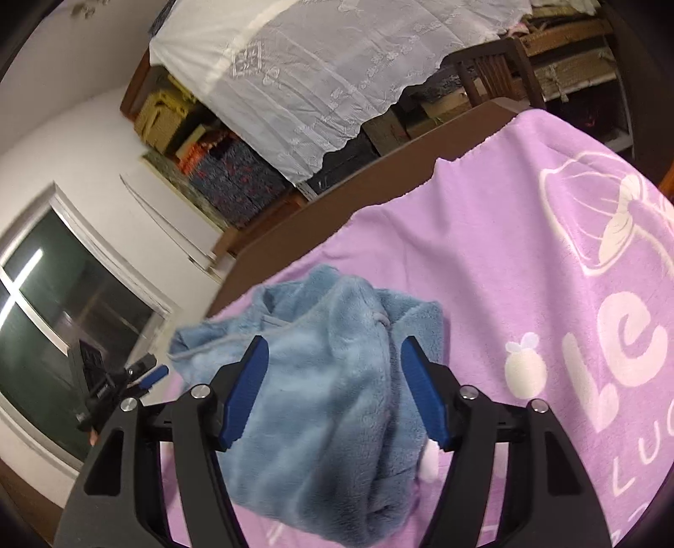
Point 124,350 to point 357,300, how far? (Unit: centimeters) 145.0 cm.
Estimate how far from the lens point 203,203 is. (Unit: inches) 58.8 in.
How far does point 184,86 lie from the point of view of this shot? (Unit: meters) 0.852 m.
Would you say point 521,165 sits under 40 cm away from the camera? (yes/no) Yes.
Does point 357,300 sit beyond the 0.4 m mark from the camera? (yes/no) No.
